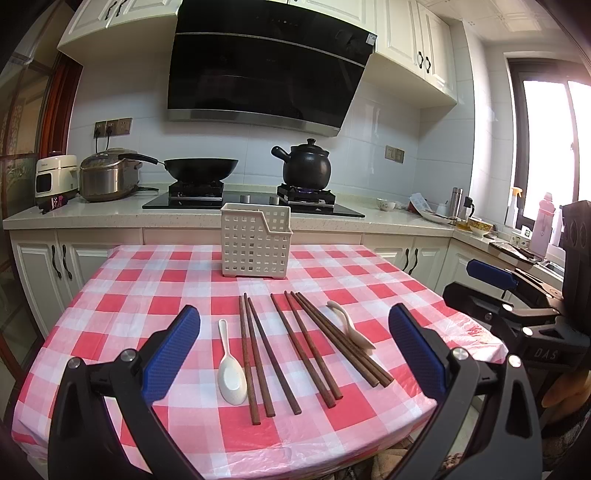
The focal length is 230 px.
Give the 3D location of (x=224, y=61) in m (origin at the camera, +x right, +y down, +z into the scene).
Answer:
(-0.309, -0.795, 0.725)

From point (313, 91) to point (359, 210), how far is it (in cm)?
63.0

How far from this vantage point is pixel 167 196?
31.30 inches

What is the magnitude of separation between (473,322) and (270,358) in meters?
0.436

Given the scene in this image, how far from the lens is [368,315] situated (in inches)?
15.58

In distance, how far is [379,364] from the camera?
27.5cm

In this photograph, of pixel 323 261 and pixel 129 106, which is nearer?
pixel 323 261

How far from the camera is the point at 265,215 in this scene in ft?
1.716

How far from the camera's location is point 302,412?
19.9 cm

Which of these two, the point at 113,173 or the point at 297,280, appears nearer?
the point at 297,280

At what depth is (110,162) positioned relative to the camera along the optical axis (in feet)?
2.062

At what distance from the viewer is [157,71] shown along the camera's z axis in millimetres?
800

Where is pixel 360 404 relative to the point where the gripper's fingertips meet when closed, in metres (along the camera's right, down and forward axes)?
(0.077, 0.154, 0.080)

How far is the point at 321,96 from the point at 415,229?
0.772m

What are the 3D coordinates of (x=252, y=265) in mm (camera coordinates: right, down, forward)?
(-89, 47, 478)

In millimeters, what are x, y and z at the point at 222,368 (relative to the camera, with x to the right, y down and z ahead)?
(-84, 146, 227)

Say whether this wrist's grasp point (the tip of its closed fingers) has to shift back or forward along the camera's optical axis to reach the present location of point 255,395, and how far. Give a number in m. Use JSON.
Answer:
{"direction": "forward", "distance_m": 0.084}

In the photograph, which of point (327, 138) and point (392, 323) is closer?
point (392, 323)

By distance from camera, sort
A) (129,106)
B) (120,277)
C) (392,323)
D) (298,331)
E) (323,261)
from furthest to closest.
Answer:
(129,106) > (323,261) > (120,277) > (298,331) > (392,323)

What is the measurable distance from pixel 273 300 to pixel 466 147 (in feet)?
4.736

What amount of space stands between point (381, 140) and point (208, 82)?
1.112m

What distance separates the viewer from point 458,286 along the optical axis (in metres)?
0.123

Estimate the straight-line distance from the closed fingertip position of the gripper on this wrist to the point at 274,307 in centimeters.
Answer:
27.6

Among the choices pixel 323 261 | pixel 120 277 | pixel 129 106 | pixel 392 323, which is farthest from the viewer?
pixel 129 106

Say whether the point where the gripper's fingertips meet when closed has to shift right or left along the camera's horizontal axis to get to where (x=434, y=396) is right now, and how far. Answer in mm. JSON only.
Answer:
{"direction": "right", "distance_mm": 53}

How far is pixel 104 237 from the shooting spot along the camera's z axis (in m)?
0.526

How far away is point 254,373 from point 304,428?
3.79 inches
